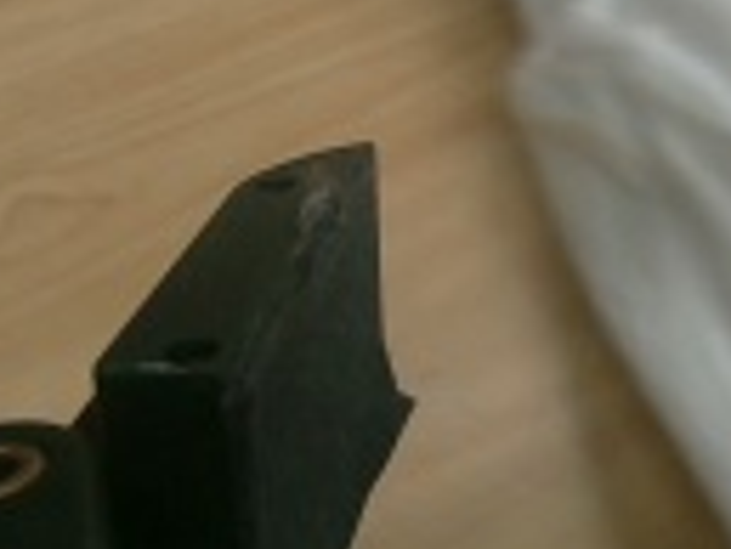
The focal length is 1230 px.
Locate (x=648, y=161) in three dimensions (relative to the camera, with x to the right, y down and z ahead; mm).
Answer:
(45, -18, 191)

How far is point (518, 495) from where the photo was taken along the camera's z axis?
17.4cm

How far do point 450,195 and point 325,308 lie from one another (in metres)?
0.118

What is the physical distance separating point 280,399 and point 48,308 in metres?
0.122

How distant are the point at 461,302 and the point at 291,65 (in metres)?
0.057

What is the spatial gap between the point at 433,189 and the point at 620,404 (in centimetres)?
4.9

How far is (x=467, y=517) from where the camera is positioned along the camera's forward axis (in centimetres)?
17.3

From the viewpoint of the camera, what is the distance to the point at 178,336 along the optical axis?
0.077 m

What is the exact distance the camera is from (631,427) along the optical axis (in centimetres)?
17.9

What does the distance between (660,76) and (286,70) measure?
2.60 inches

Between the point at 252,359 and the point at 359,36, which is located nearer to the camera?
the point at 252,359

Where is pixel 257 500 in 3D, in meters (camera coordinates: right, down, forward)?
(-0.006, 0.013, 0.075)

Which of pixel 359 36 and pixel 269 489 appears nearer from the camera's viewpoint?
pixel 269 489

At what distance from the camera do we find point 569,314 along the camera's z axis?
19.0cm

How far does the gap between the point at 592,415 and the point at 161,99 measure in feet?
0.301

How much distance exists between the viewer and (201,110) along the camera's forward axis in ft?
0.707

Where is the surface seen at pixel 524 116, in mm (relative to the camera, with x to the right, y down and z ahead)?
(27, -27, 209)

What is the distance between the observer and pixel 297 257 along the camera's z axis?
0.086m

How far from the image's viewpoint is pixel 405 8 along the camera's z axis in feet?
0.750

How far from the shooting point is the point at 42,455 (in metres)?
0.075

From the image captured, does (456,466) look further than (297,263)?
Yes
